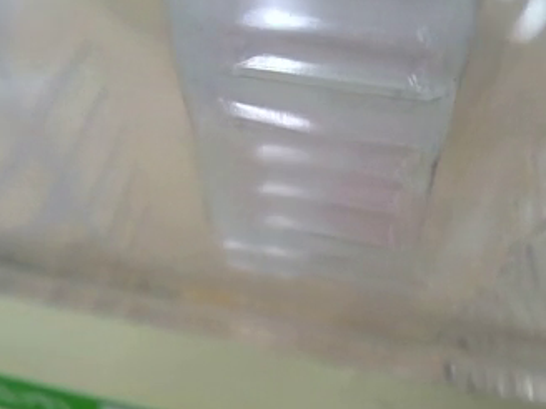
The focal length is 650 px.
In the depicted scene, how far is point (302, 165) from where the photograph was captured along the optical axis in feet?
0.786

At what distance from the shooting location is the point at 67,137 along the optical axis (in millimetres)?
252

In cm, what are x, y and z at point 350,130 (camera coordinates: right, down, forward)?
(2.9, -2.7, 24.8)

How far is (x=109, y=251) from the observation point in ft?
0.727

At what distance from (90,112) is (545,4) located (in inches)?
7.47

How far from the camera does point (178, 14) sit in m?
0.287

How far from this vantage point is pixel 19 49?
0.914 ft

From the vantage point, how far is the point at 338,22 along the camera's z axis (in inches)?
11.01

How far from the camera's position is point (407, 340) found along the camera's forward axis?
0.196 m

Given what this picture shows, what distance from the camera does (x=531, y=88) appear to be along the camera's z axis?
0.833 ft

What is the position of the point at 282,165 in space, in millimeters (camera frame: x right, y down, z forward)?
(4, -14, 240)

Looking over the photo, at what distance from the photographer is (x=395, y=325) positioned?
7.85 inches

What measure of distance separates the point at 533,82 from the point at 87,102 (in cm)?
17.4

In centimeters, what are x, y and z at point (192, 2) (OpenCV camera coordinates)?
(-3.4, -8.5, 29.1)
